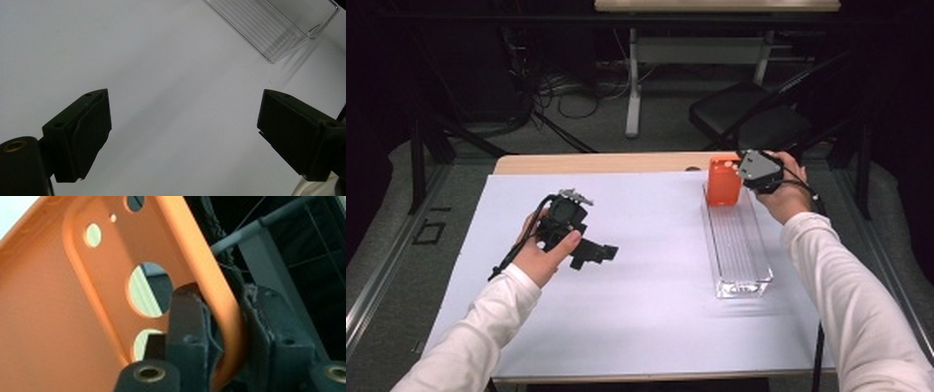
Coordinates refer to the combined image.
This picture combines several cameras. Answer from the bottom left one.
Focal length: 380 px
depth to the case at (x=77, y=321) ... 0.12 meters
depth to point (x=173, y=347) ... 0.07 meters
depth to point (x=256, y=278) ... 1.57 meters
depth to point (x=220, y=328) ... 0.08 meters
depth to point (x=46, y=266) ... 0.12 meters
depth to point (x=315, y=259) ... 1.54 meters
